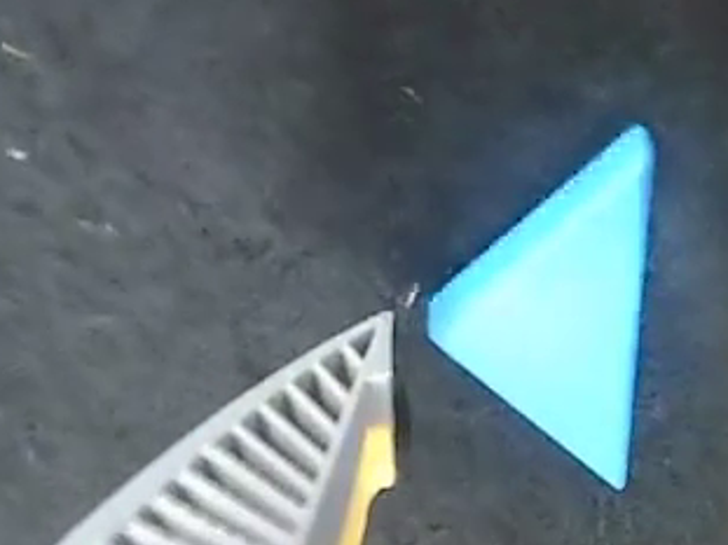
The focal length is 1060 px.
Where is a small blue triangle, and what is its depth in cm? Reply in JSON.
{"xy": [555, 307], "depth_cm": 11.9}
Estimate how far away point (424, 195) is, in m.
0.122
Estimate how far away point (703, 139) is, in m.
0.120
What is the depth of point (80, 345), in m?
0.129
